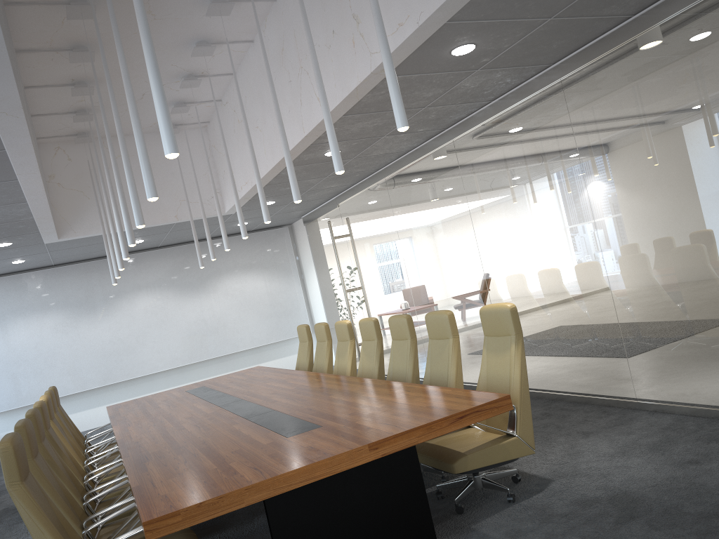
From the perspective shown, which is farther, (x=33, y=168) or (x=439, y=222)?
(x=439, y=222)

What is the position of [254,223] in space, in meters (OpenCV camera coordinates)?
(-2.15, -0.94, 12.77)

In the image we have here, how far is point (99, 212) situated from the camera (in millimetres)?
9467

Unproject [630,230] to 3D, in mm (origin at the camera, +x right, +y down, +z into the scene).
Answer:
(2515, -361, 5770)

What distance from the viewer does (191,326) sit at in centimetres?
1304

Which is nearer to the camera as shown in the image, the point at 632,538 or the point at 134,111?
the point at 632,538

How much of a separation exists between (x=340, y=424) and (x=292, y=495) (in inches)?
30.0

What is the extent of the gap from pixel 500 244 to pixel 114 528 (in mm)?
5088

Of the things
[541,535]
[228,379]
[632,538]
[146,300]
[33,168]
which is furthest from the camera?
[146,300]

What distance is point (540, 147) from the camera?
6.62 m

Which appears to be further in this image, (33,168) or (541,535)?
(33,168)

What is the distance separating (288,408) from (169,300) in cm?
824

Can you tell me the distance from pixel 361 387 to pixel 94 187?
6.06 m

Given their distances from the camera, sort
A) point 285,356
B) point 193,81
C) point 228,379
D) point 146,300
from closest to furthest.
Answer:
point 193,81
point 228,379
point 146,300
point 285,356

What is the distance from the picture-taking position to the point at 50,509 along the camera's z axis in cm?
375

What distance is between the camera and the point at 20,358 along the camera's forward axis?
11.7 metres

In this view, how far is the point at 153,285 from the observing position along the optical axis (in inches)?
505

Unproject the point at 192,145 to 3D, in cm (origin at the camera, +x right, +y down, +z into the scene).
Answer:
(-280, -208, 1047)

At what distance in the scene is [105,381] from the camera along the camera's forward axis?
12267 mm

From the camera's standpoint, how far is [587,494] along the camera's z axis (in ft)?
14.4

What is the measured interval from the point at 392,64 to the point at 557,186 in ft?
11.3

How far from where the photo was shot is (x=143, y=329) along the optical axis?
12.7m

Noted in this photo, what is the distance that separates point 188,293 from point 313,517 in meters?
10.1
